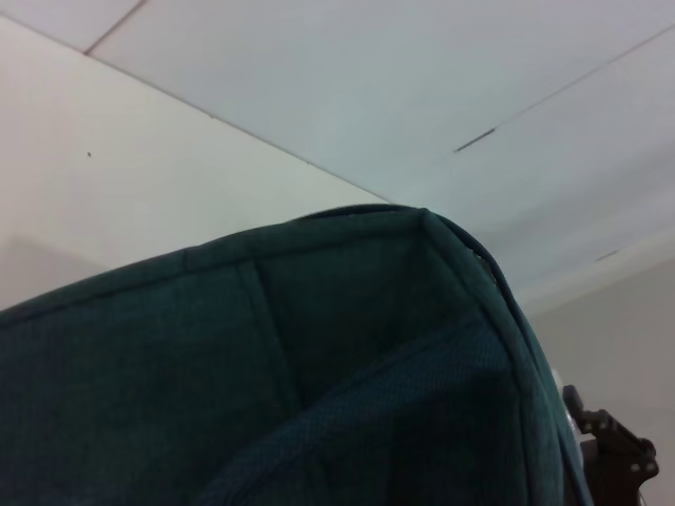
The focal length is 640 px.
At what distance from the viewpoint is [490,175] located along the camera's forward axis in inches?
29.30

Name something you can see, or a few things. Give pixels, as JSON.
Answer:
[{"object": "bag", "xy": [316, 369]}]

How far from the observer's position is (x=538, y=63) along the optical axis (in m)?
0.555

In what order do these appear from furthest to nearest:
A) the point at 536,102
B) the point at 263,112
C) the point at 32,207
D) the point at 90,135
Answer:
the point at 536,102 → the point at 263,112 → the point at 90,135 → the point at 32,207

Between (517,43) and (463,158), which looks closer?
(517,43)

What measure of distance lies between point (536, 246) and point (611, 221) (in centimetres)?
12.9

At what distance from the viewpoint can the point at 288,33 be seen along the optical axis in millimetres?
432

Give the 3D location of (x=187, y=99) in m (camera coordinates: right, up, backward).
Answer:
(-0.103, 0.113, -0.465)

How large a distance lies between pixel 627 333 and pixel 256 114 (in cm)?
140.4

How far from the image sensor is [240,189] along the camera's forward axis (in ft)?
1.583

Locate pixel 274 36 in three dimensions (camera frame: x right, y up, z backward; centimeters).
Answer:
(-3.7, 14.7, -43.1)

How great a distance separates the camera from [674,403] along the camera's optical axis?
158.8cm

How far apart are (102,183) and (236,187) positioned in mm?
131

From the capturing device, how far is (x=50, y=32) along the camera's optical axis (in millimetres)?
375

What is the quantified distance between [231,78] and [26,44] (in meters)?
0.139

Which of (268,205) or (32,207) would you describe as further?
(268,205)

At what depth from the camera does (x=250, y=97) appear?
483 mm

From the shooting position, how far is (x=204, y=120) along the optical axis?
18.96 inches
